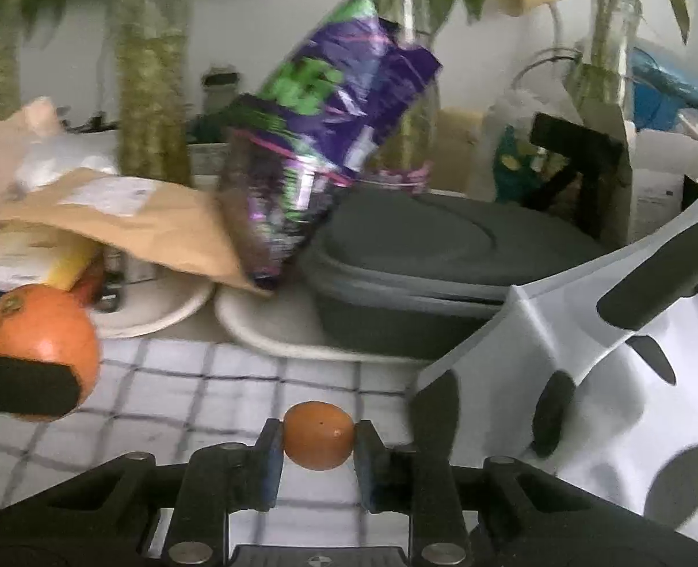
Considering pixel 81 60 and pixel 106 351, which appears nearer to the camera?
pixel 106 351

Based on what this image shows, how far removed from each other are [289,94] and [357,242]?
0.12 m

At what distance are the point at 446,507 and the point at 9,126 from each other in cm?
49.9

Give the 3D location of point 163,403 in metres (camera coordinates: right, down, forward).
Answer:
(-0.106, 0.067, 0.224)

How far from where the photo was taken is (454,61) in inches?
30.78

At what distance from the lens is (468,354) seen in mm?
217

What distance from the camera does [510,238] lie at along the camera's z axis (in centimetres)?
26.1

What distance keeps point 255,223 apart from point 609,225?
28.0 centimetres

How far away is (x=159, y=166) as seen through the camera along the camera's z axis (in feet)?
1.19

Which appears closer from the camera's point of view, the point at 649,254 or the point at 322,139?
the point at 649,254

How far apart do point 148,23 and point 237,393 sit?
0.32 metres

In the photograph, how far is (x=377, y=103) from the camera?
11.43 inches

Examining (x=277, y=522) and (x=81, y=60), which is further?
(x=81, y=60)

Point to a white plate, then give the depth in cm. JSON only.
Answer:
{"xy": [261, 328], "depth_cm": 27.2}

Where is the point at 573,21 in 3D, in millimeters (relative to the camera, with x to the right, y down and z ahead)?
(492, -577, 715)

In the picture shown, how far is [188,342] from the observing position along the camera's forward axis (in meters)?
0.27

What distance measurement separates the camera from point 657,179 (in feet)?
0.87

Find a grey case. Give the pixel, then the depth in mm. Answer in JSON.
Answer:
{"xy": [428, 270], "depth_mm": 227}

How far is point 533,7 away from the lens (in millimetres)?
679

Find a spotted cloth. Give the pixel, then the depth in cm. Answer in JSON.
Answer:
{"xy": [669, 357], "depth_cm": 14.8}
